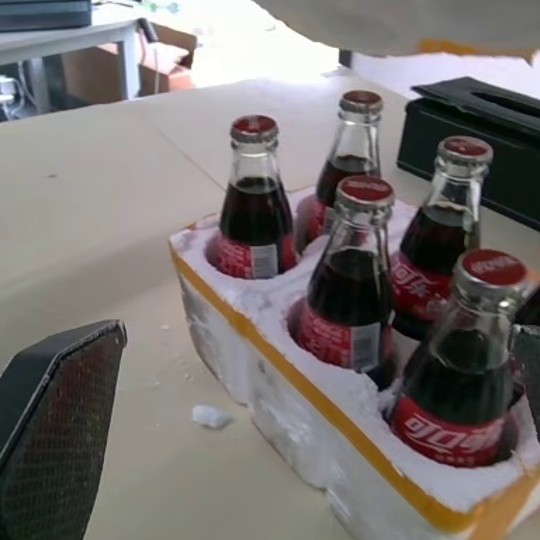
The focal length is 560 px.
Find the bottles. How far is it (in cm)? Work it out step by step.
Location: (457, 378)
Opposite edges: (437, 460), (523, 265)
Size in the image = √((523 - 437)² + (460 - 265)²) = 213 px
Actual size ≈ 9.5 cm
Distance from the camera = focal length × actual size / size in the image = 560 × 9.5 / 213 = 25.0 cm
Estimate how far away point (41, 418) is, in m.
0.07
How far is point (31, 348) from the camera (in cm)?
8.2
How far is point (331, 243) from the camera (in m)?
0.28
